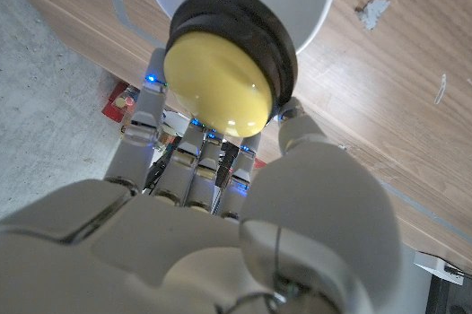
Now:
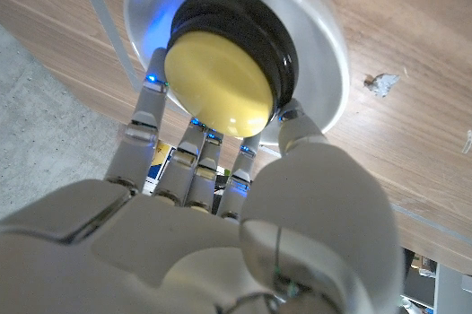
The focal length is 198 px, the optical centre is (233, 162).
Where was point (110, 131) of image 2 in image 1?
[91, 81]
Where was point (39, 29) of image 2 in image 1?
out of view
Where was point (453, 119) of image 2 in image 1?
[431, 60]
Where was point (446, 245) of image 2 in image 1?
[406, 218]
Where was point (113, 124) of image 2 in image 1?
[94, 73]
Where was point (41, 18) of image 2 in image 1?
out of view
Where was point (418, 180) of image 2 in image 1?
[391, 140]
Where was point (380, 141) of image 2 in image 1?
[362, 90]
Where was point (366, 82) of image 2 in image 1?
[357, 10]
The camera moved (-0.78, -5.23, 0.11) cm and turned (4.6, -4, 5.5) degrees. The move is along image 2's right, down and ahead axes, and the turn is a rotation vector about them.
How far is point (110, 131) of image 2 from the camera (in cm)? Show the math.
Match in image 1: (91, 81)
Lens distortion: small, but non-square pixels can throw off triangulation
Depth: about 76.1 cm
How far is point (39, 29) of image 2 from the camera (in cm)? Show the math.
Match in image 1: out of view, so can't triangulate
Depth: about 28.7 cm
